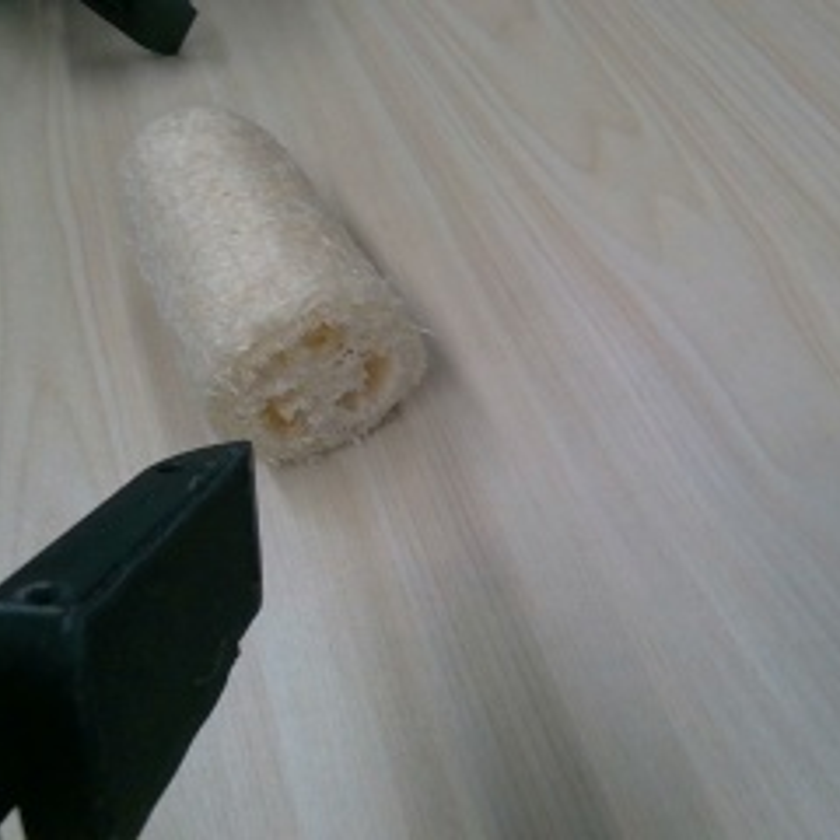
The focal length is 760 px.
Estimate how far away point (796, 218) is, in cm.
22.1
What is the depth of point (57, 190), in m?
0.242
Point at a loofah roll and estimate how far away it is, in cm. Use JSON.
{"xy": [278, 306], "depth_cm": 14.6}
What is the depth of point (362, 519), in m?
0.175
